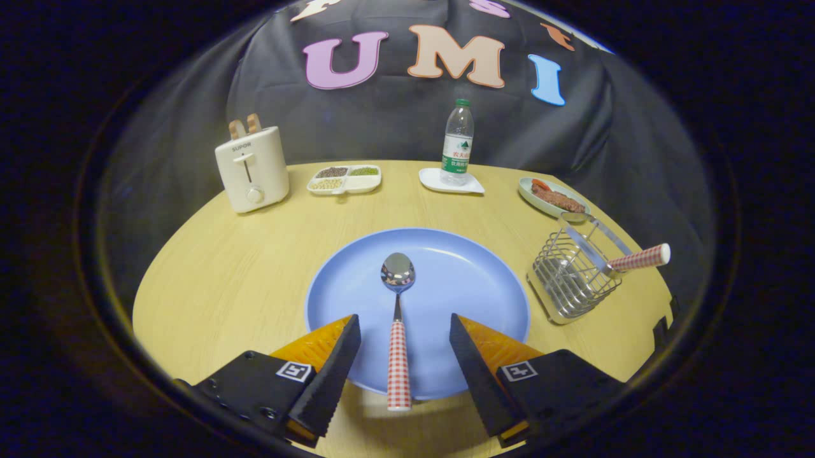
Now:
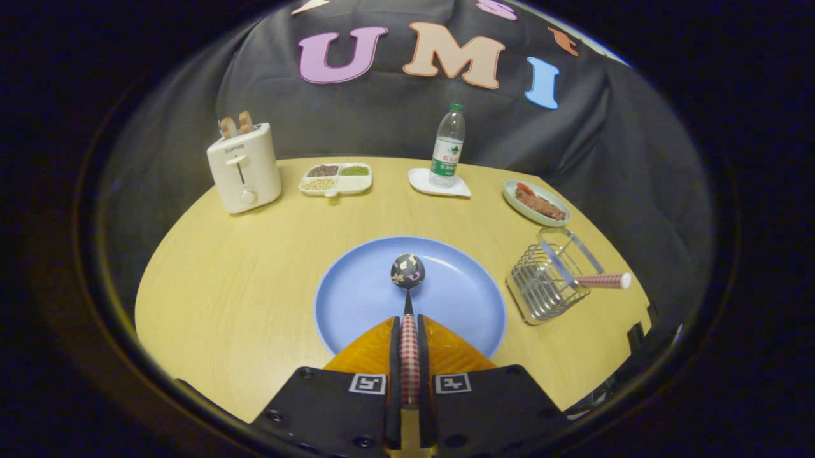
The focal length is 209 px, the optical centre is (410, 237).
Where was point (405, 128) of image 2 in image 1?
[414, 130]
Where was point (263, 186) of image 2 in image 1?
[270, 184]
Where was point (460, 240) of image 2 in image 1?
[475, 234]
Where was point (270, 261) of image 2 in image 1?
[271, 256]
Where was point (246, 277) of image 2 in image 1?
[245, 272]
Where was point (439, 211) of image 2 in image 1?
[451, 207]
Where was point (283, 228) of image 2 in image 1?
[288, 225]
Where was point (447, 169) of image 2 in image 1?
[459, 166]
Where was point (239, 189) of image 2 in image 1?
[246, 188]
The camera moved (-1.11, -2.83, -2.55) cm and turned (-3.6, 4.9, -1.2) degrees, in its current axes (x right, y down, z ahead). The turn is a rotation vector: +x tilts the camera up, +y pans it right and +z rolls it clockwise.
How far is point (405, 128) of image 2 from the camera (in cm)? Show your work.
Match in image 1: (414, 130)
Lens distortion: too large to triangulate
Estimated depth ≈ 62.6 cm
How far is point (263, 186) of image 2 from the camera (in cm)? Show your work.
Match in image 1: (270, 184)
Lens distortion: too large to triangulate
Estimated depth ≈ 31.2 cm
